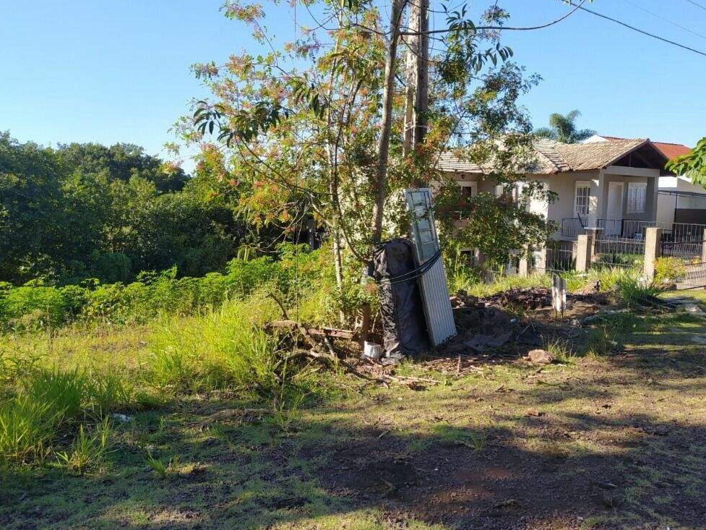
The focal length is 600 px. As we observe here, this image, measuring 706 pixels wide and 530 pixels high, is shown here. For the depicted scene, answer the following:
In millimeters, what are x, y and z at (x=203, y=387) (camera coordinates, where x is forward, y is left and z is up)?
(5485, 1374, -1129)

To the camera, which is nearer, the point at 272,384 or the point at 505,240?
the point at 272,384

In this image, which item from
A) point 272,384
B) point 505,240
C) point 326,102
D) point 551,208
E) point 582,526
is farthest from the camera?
point 551,208

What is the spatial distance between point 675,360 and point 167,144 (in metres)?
6.31

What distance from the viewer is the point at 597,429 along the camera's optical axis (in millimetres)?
4448

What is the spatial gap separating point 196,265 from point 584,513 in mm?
17571

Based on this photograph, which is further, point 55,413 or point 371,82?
point 371,82

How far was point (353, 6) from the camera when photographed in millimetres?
6238

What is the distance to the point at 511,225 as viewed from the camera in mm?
7893

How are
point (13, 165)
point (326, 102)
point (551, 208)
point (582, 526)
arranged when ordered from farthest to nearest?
point (551, 208) > point (13, 165) > point (326, 102) > point (582, 526)

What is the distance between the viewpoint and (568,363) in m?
6.44

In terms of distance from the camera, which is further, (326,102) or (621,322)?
(621,322)

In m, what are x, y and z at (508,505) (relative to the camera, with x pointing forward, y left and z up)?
(3.29, -0.86, -1.33)

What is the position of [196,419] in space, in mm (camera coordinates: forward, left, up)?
(4746, 1241, -1230)

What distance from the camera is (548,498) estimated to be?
3359 mm

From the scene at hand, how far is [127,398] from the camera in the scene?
16.2 feet

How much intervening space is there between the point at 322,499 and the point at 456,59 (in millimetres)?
5858

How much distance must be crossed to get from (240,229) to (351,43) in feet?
48.0

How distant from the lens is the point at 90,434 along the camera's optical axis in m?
4.31

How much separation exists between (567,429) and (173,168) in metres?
5.16

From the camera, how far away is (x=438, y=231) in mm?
7767

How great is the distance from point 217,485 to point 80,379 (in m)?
1.86

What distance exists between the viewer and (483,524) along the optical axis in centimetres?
311
